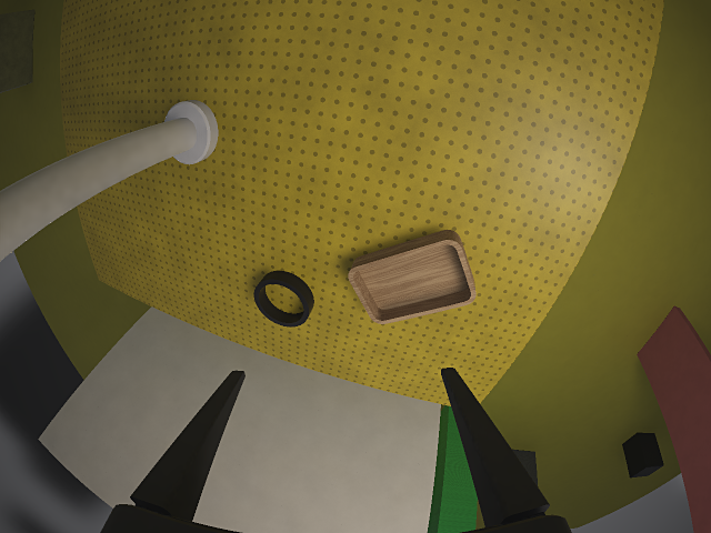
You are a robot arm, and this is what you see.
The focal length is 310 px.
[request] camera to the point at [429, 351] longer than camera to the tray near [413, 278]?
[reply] yes
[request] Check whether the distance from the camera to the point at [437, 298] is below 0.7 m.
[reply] yes
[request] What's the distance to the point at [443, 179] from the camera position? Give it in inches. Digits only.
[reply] 13
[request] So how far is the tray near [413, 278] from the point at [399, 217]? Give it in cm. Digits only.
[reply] 9
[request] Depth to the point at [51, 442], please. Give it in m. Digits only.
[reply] 0.44
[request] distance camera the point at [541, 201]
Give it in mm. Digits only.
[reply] 318
